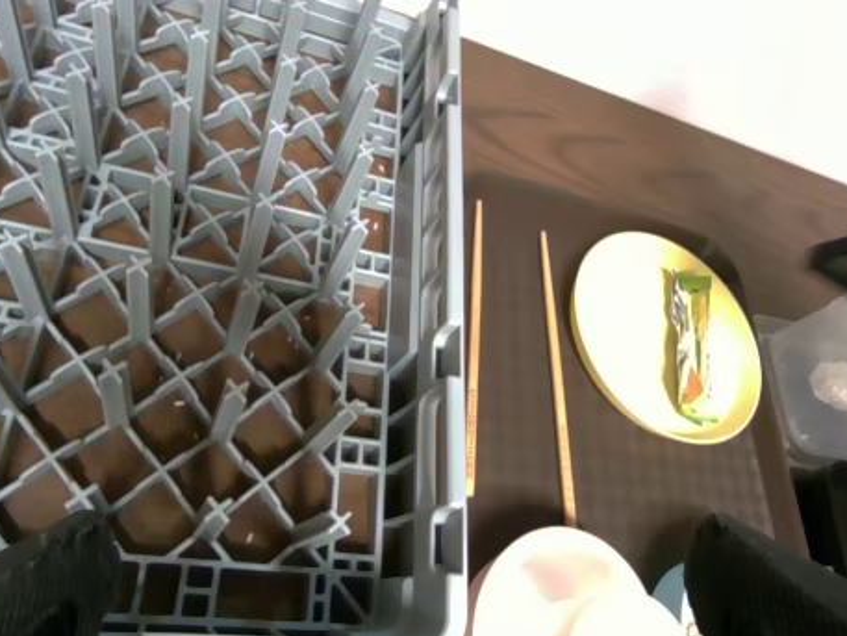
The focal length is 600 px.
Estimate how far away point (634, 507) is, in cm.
42.9
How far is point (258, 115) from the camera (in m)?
0.438
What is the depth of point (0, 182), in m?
0.358
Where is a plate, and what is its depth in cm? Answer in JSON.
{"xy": [625, 336], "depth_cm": 48.9}
